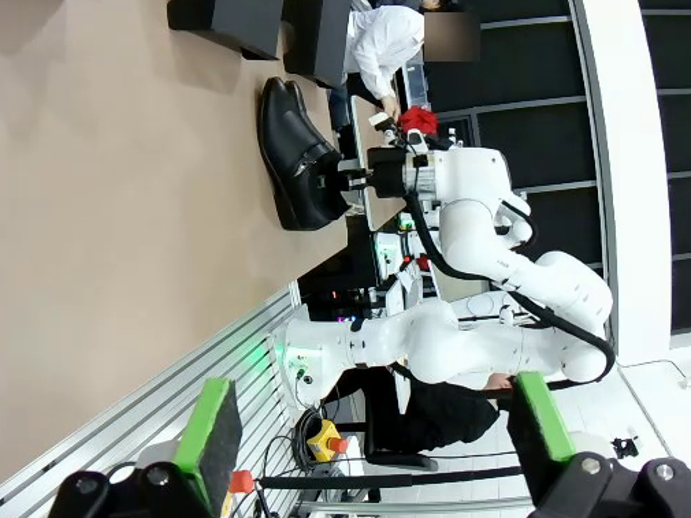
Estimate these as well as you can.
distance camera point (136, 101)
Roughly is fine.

489 mm

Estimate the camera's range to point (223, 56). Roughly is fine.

695 mm

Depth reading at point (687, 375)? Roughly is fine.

3256 mm

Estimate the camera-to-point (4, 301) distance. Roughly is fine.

311 mm

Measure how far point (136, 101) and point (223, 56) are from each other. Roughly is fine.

250 mm

